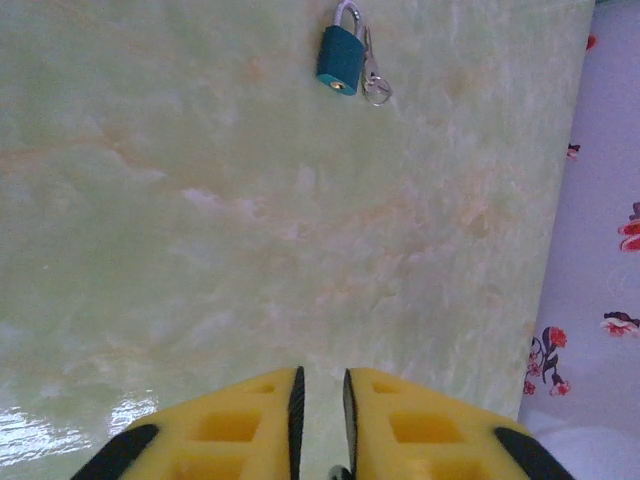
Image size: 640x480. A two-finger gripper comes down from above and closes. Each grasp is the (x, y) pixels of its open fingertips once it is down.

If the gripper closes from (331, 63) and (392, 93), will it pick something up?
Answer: No

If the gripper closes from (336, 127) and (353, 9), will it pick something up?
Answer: Yes

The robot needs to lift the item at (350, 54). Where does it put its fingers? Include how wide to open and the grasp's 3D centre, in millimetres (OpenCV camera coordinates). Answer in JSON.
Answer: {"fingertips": [[305, 41], [364, 81]], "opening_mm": 47, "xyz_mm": [9, -89, 197]}

